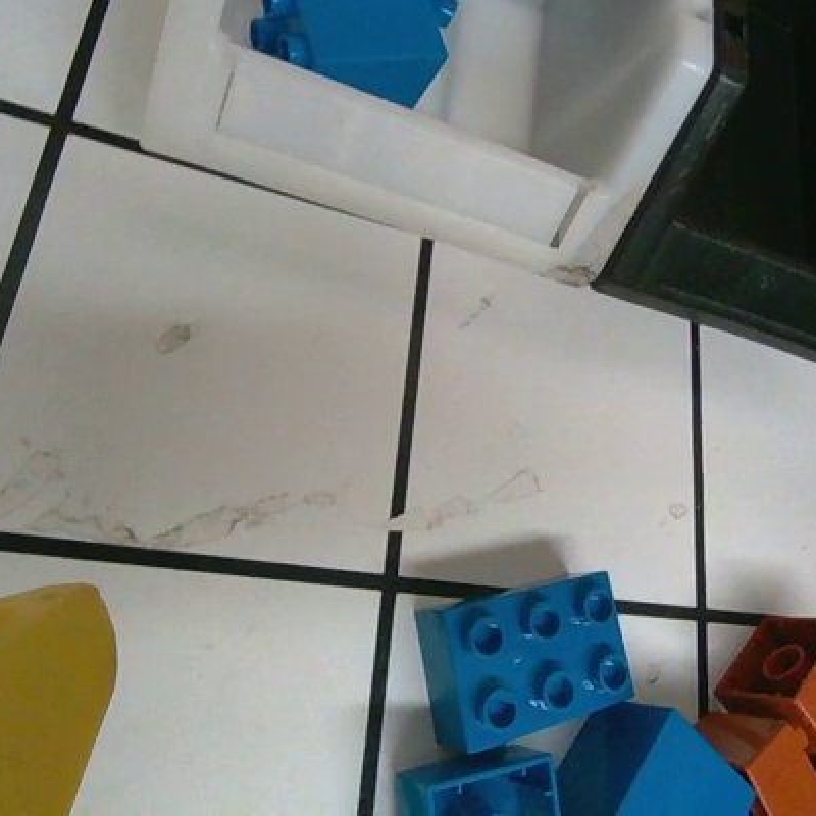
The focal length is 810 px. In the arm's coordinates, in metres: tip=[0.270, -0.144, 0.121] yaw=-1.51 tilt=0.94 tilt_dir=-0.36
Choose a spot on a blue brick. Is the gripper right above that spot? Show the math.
Blue brick: pixel (525, 659)
Spot straight below the gripper: (269, 633)
Gap right in the picture ≈ 0.056 m
Gap up in the picture ≈ -0.005 m
Picture right, in the arm's axes = (cos(yaw), sin(yaw)) = (cos(-1.51), sin(-1.51)) = (0.061, -0.998)
Picture up, in the arm's axes = (-sin(yaw), cos(yaw)) = (0.998, 0.061)
Move = gap right × picture right + gap up × picture up = 0.056 × (0.061, -0.998) + (-0.005) × (0.998, 0.061) = (-0.002, -0.056) m
Target = tip + move = (0.270, -0.144) + (-0.002, -0.056) = (0.268, -0.200) m
Distance to move = √((-0.002)² + (-0.056)²) = 0.056 m
Lined up (within 0.02 m)? 0.056 ≥ 0.02, so no
